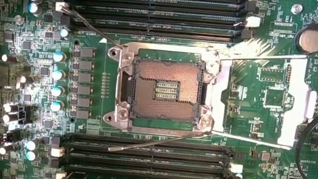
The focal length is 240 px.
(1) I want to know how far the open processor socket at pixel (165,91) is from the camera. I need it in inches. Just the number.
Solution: 8.1
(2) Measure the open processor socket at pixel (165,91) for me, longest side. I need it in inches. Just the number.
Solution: 5.5
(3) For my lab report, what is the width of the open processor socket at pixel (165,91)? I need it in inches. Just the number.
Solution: 2.7
